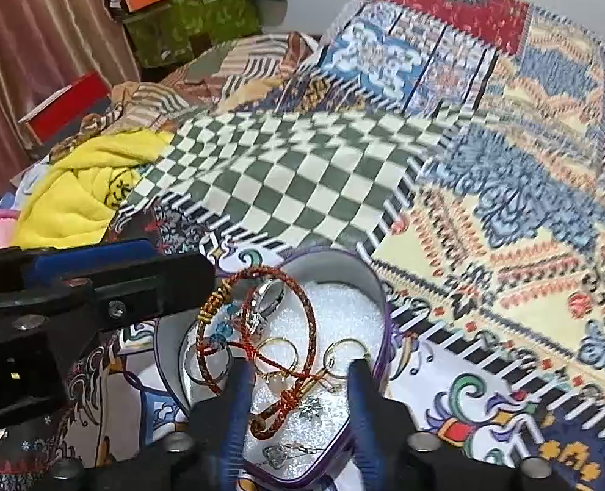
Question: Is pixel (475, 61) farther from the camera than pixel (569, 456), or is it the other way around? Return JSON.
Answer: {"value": "pixel (475, 61)"}

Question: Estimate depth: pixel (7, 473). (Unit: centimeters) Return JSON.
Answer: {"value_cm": 15.5}

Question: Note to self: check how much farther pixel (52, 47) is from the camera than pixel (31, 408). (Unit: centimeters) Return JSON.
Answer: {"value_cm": 119.5}

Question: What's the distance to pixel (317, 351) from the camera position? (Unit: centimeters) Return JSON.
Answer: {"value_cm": 15.1}

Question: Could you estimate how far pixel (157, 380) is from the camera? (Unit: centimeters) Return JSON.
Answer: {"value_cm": 16.9}

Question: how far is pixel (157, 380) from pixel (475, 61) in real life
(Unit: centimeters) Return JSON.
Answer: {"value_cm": 53.7}

